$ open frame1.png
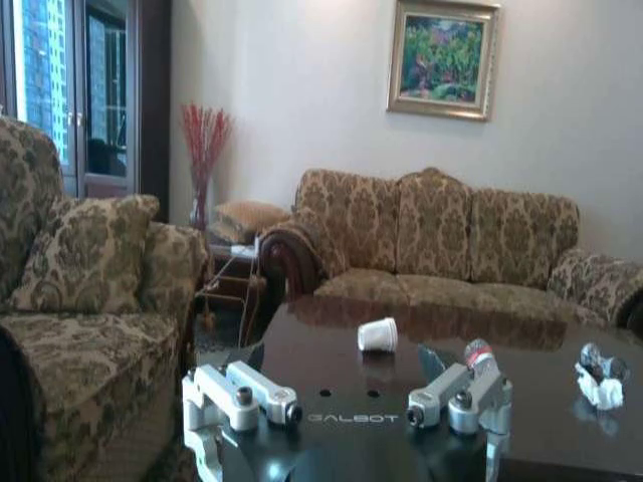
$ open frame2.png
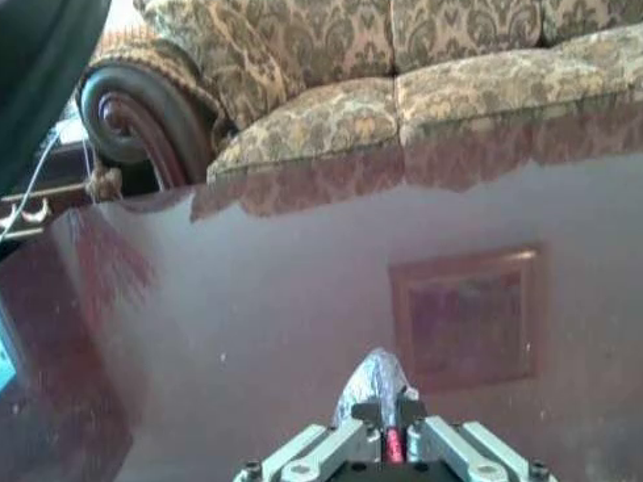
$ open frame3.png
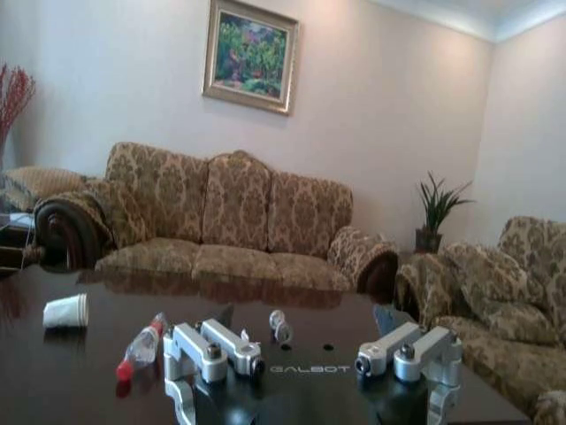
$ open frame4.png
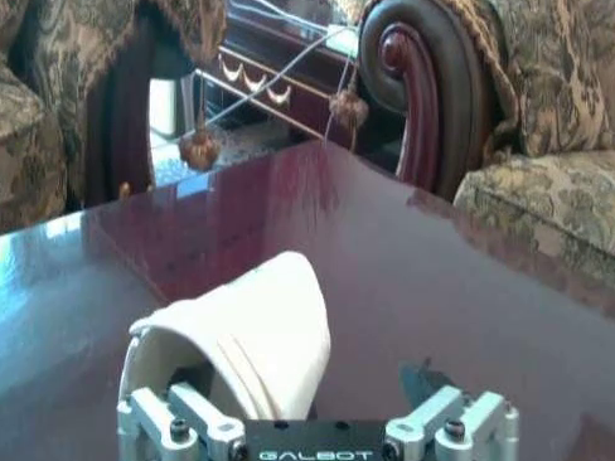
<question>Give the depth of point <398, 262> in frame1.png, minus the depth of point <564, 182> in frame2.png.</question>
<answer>6.2 feet</answer>
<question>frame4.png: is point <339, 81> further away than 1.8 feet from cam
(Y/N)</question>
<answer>Y</answer>
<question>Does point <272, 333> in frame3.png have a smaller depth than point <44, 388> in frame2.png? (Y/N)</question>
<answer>N</answer>
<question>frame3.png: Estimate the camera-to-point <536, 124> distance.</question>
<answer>about 8.9 feet</answer>
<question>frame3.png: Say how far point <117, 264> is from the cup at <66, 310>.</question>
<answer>about 3.0 feet</answer>
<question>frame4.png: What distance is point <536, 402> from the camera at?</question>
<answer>about 0.9 feet</answer>
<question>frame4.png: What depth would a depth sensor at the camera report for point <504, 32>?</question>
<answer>about 3.1 feet</answer>
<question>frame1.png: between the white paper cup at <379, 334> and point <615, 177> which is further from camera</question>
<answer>point <615, 177></answer>
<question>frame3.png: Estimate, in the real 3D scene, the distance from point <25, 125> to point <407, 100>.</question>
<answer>about 11.5 feet</answer>
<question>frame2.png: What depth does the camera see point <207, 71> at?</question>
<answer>about 4.3 feet</answer>
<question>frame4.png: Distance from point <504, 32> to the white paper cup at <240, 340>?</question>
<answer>about 3.2 feet</answer>
